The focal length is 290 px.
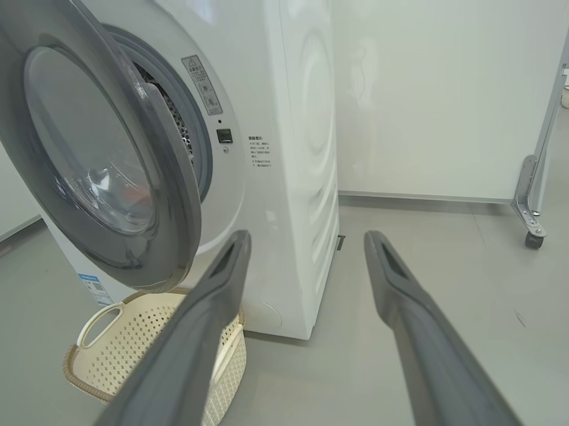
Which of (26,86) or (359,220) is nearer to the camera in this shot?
(26,86)

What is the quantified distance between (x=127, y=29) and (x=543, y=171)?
1.06 metres

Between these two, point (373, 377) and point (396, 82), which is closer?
point (373, 377)

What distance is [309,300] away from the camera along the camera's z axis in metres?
0.59

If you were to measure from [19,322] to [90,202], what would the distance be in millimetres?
530

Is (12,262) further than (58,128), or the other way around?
(12,262)

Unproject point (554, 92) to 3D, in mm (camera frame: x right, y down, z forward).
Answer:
(735, -333, 766)

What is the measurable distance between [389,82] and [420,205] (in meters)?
0.46

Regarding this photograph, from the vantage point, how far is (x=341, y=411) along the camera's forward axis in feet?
1.56

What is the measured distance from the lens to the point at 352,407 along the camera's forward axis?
1.576 feet

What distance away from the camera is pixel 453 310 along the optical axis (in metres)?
0.63

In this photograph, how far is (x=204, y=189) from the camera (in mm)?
494

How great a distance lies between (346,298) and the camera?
0.71 meters

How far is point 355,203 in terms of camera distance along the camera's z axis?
114.8 centimetres

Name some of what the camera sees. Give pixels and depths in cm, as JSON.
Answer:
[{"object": "door", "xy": [178, 194], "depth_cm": 33.6}]

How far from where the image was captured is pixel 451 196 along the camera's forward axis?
37.57 inches

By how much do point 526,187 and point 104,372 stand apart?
3.912 feet

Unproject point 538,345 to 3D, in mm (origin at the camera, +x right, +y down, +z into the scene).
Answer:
(505, 263, 528)
